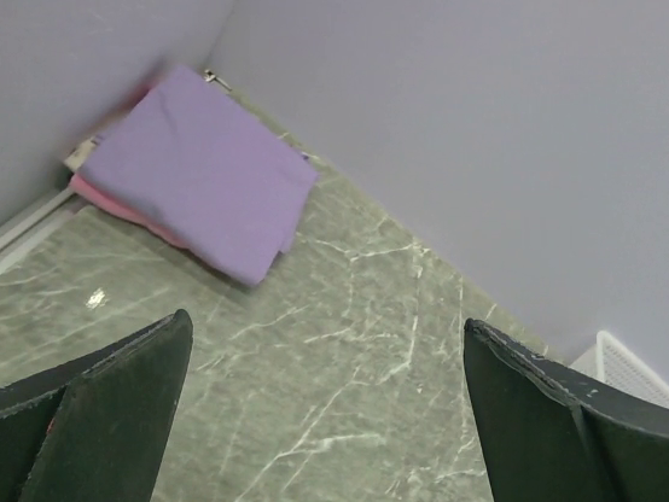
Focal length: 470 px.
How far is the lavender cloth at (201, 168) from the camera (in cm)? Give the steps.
Physical size ≈ 24.5 cm
Endpoints: (126, 116), (293, 231)
Size in the image = √((293 − 126)² + (231 − 116)²) = 203 px
Depth = focal length × physical size / size in the image = 470 × 24.5 / 203 = 56.7 cm
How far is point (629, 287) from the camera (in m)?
0.809
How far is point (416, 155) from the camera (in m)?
0.774
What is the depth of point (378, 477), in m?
0.588
